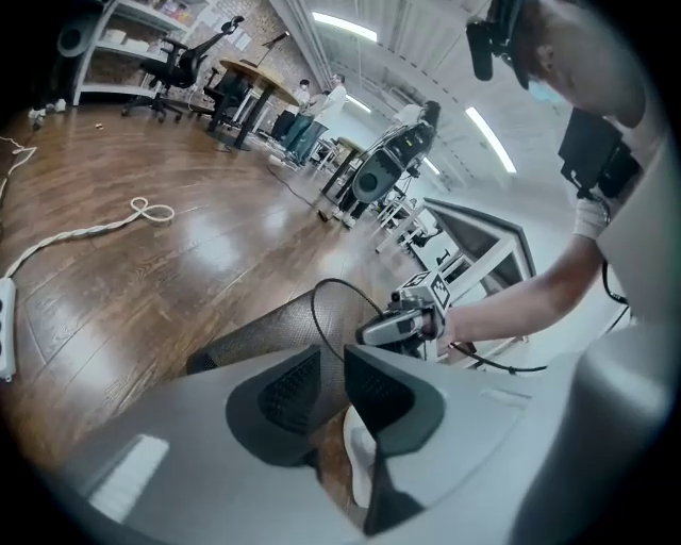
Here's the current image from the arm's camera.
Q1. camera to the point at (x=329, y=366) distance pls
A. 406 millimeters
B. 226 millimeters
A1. A

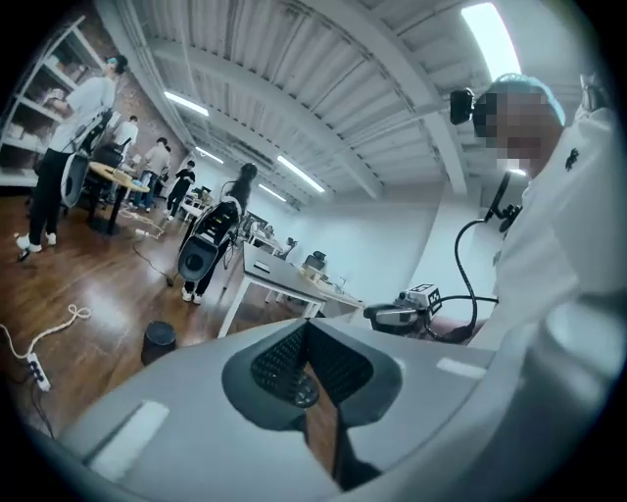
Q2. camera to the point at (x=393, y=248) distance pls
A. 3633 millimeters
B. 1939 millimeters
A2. B

